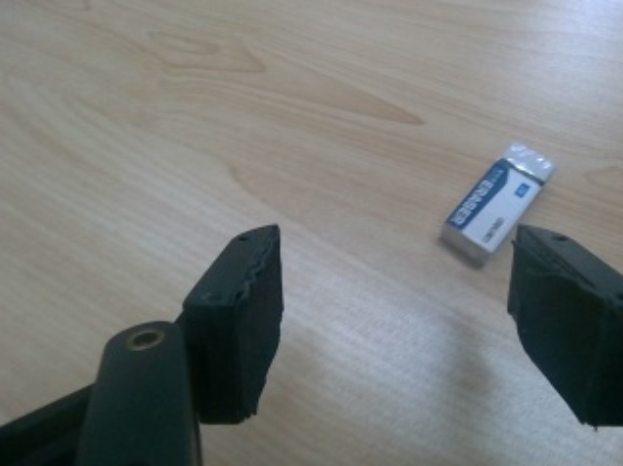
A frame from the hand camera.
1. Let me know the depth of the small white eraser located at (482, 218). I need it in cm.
13.5 centimetres.
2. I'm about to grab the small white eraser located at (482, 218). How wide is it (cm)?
1.7 centimetres.
